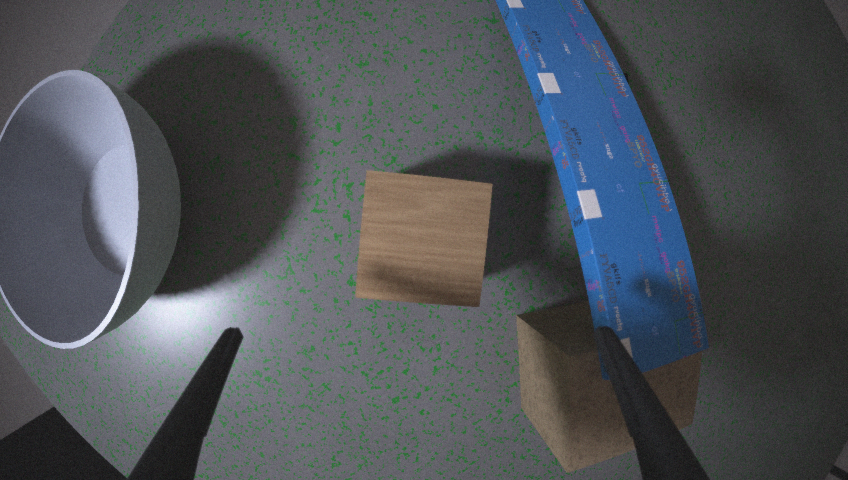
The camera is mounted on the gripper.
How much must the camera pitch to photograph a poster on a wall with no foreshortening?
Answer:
84 deg
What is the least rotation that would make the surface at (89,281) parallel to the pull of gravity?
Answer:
35 deg
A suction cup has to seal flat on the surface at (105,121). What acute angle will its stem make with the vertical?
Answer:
58 deg
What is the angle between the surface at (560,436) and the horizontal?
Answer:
90 deg
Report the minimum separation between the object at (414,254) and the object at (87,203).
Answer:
0.084 meters
